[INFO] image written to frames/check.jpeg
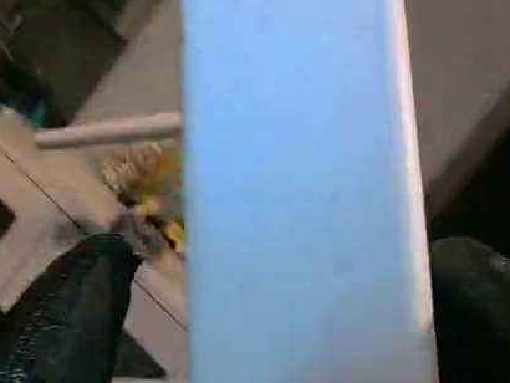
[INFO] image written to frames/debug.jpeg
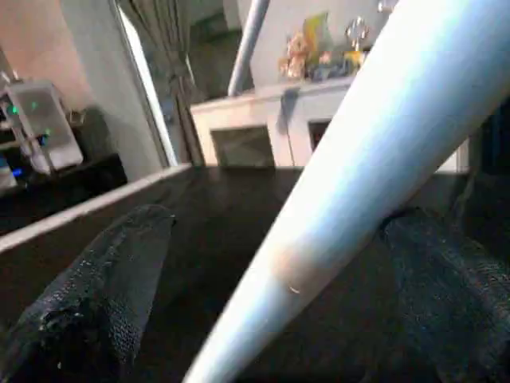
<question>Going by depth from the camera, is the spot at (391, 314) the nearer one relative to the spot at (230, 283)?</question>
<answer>Yes.</answer>
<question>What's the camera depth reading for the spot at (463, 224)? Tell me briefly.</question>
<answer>38.6cm.</answer>
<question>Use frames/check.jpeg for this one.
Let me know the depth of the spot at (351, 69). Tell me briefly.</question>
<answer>Approximately 7.9cm.</answer>
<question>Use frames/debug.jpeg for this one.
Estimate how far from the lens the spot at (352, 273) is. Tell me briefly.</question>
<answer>34.4cm from the camera.</answer>
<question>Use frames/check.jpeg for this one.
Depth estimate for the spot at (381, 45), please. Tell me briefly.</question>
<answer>The spot at (381, 45) sits about 7.9cm away.</answer>
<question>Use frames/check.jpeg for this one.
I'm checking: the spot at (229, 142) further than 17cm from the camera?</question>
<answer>No.</answer>
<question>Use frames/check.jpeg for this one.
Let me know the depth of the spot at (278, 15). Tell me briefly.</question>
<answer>Approximately 8.1cm.</answer>
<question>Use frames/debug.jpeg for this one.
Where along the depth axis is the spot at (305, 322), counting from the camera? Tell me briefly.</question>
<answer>Around 29.5cm.</answer>
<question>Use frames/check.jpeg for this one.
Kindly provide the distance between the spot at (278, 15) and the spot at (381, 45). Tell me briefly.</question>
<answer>~1.7cm</answer>
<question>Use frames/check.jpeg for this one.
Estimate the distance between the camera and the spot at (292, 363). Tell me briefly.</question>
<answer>Maybe 6.9cm.</answer>
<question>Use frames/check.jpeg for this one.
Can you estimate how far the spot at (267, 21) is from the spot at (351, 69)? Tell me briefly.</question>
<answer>About 1.6cm apart.</answer>
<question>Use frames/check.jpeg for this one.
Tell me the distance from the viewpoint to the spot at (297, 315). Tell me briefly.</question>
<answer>Roughly 7.1cm.</answer>
